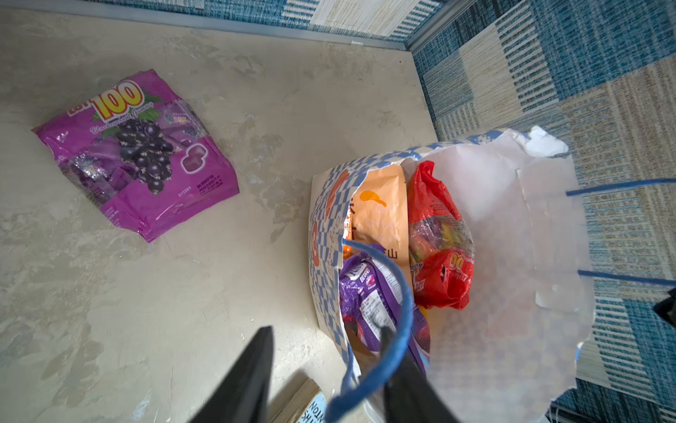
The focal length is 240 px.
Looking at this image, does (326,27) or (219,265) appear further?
(326,27)

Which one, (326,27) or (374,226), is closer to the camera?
(374,226)

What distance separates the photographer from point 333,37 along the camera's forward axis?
0.538m

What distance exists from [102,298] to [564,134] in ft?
2.717

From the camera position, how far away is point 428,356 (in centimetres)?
26.5

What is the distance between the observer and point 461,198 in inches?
11.84

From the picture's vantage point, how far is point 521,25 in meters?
0.510

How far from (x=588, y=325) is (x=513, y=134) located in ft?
0.576

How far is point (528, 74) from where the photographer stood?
0.520 meters

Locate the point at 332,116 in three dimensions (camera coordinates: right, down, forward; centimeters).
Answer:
(1.6, -16.8, 48.6)

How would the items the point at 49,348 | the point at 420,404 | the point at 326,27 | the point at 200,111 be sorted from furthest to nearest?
the point at 326,27
the point at 200,111
the point at 49,348
the point at 420,404

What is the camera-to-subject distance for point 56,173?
267mm

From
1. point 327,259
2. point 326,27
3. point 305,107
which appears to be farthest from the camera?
point 326,27

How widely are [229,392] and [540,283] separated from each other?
0.317 metres

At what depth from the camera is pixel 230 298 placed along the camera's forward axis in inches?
13.30

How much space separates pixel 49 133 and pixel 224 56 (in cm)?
25.6

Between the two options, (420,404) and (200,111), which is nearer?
(420,404)

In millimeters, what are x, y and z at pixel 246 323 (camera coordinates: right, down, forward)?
(-113, 161, 343)

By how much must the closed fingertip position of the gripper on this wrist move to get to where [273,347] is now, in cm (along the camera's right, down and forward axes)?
(-2.3, 1.1, 1.5)

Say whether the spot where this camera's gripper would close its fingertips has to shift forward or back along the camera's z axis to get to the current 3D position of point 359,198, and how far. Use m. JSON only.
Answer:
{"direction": "forward", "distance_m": 0.228}

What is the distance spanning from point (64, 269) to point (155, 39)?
1.008ft

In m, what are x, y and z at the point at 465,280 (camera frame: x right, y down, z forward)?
(0.167, 0.084, 0.279)

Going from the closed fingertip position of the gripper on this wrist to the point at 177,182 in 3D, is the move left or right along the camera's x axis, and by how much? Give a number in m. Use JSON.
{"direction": "left", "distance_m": 0.170}

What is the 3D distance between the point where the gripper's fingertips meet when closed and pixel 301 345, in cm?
32.7

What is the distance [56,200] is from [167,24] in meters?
0.279

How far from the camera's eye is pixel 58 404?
242mm

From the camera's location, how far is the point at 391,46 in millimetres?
646
